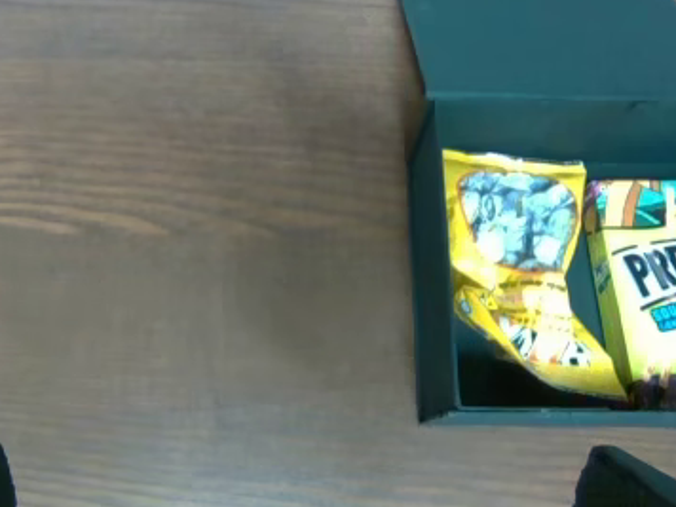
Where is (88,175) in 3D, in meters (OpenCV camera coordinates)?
(-0.177, -0.055, 0.423)

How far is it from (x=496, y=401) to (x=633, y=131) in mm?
191

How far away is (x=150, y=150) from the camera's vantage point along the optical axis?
0.432 meters

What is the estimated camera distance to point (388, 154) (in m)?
0.441

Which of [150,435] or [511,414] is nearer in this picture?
[511,414]

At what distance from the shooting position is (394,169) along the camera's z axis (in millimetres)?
437

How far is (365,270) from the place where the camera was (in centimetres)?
41.2

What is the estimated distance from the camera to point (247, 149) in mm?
436

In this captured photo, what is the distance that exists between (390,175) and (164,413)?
8.61 inches

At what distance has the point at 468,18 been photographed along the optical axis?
439 millimetres

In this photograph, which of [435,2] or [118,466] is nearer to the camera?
[118,466]

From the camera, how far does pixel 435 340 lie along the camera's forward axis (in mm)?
350

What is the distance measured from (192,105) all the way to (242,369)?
197mm

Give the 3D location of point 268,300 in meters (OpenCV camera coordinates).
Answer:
(-0.046, 0.031, 0.401)

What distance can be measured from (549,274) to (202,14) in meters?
0.320

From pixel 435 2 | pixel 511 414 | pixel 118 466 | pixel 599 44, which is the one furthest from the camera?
pixel 435 2

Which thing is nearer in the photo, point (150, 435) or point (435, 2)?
point (150, 435)

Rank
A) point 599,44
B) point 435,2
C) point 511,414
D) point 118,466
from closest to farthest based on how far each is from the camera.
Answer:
point 511,414, point 118,466, point 599,44, point 435,2

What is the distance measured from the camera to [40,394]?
37.3cm

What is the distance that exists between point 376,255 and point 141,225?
0.529ft

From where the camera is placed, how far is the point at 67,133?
433mm

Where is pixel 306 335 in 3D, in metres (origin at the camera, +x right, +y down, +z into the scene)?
(-0.021, 0.052, 0.395)

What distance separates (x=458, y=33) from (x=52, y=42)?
0.303 meters
